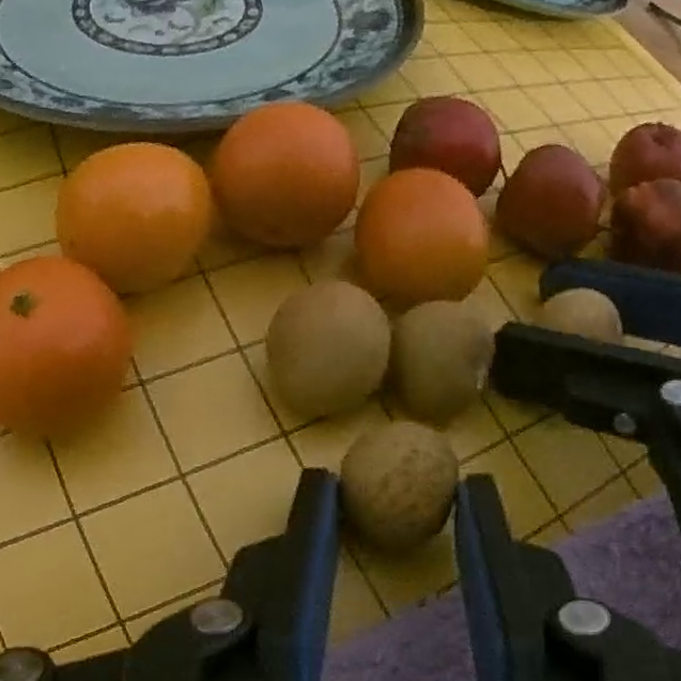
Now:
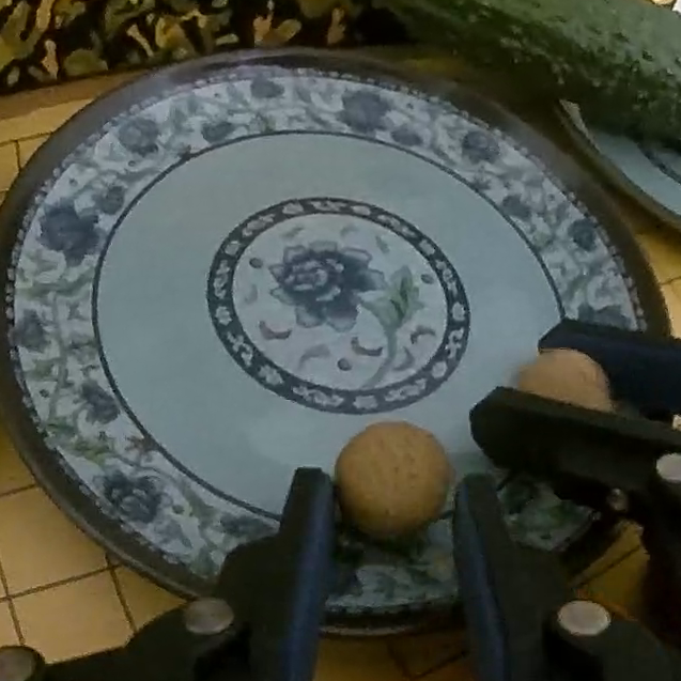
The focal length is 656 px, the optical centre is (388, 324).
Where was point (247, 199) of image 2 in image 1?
out of view
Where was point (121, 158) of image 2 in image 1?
out of view
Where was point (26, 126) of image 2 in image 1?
out of view
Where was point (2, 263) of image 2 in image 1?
out of view
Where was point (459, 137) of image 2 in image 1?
out of view
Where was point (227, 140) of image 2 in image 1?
out of view
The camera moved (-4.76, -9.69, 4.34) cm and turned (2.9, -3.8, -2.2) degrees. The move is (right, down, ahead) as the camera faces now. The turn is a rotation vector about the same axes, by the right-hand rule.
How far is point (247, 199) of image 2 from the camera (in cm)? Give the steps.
In image 1: out of view, so can't triangulate
Depth by eye ≈ 17.7 cm
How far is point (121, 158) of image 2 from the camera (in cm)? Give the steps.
In image 1: out of view, so can't triangulate
Depth by eye ≈ 16.6 cm
